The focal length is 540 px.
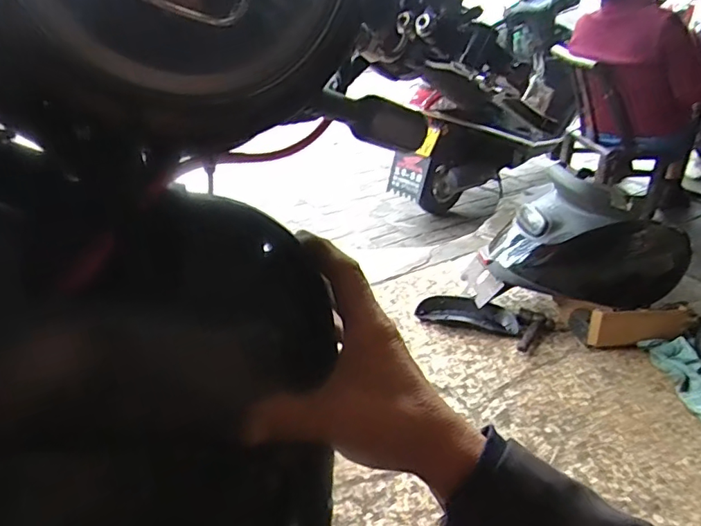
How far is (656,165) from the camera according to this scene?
7.883ft

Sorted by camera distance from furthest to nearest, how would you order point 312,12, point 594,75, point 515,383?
point 594,75 > point 515,383 > point 312,12

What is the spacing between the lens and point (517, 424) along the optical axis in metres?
1.37

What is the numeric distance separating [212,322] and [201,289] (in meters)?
0.02

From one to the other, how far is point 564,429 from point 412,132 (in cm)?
127.2

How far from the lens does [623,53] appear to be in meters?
1.97

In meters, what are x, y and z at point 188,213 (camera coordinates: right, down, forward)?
(-0.089, -0.027, 0.292)

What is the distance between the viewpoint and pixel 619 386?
154.2cm

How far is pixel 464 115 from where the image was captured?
2.80m

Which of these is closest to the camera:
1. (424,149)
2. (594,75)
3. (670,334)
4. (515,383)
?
(515,383)

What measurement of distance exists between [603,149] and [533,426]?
5.098 ft

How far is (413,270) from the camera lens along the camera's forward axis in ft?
6.99

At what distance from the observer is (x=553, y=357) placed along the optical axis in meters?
1.66

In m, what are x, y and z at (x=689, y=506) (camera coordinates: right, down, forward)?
(0.739, 0.532, 1.168)

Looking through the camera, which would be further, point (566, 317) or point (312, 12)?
point (566, 317)

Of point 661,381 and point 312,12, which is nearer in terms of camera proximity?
point 312,12

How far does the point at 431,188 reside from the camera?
2926 mm

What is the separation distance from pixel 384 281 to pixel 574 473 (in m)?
1.02

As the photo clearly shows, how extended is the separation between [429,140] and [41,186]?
2597mm

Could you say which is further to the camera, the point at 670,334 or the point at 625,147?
the point at 625,147

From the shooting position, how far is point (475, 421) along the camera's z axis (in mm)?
1382

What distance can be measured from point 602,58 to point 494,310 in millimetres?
1086

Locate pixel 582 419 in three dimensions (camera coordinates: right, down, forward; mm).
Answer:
(612, 413, 1411)
